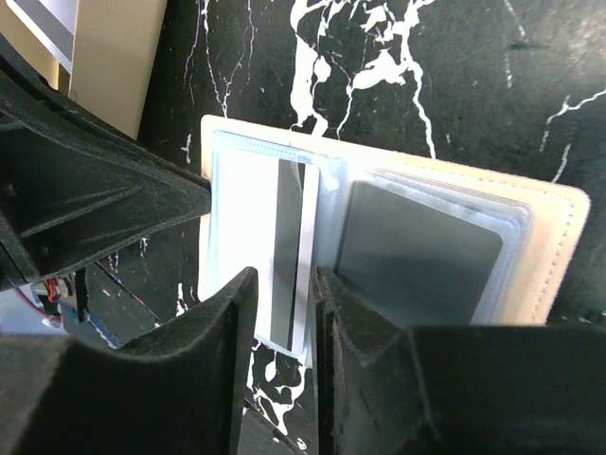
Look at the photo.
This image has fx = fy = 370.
Prompt: fingers to the tan wallet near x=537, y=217 how far
Response: About 89mm

